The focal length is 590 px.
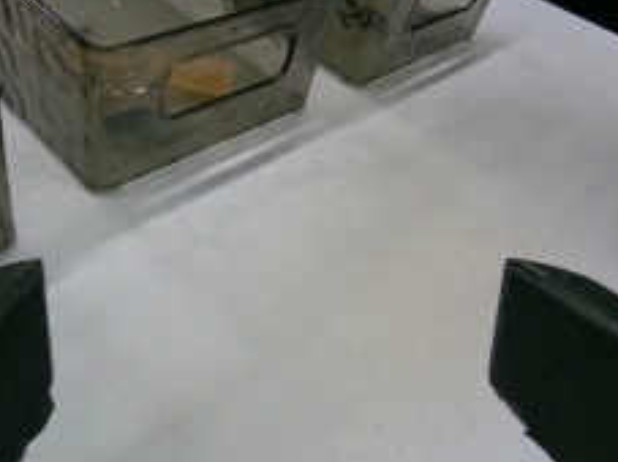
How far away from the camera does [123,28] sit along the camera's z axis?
373mm

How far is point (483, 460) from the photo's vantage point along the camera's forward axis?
0.225 metres

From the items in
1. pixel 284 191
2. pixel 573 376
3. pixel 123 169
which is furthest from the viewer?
pixel 284 191

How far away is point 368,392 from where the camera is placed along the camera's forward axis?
0.233m

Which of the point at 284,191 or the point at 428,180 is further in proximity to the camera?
the point at 428,180

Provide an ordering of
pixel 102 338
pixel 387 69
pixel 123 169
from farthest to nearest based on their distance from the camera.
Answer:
pixel 387 69, pixel 123 169, pixel 102 338

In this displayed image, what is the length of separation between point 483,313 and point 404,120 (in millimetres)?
145

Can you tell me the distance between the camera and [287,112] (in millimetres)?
347

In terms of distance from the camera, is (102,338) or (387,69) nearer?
(102,338)

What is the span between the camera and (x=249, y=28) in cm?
27.0

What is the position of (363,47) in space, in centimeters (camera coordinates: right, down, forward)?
(3.2, -11.2, 37.2)

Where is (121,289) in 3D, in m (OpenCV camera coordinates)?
(-0.077, 0.024, 0.235)

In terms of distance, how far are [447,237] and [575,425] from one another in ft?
0.758

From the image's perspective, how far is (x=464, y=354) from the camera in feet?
0.848

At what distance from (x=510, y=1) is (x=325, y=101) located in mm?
277

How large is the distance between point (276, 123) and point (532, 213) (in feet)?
0.488

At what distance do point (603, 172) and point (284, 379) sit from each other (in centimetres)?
26.5

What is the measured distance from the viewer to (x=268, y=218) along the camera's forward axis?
286 millimetres

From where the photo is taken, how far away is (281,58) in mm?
317

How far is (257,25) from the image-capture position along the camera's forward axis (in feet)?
0.898

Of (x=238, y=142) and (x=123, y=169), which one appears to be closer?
(x=123, y=169)

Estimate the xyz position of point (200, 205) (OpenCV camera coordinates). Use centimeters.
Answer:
(-5.3, -1.2, 28.0)

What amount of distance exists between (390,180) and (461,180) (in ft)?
0.143
